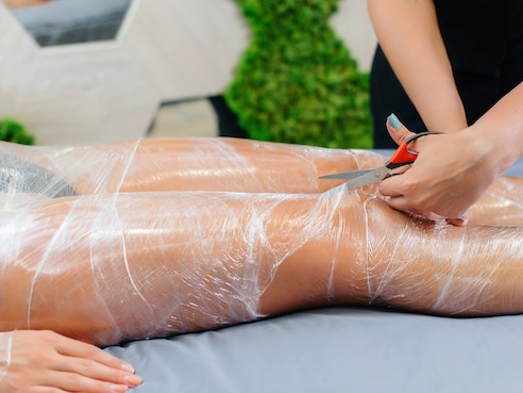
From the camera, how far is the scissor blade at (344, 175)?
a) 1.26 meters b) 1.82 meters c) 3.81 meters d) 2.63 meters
a)
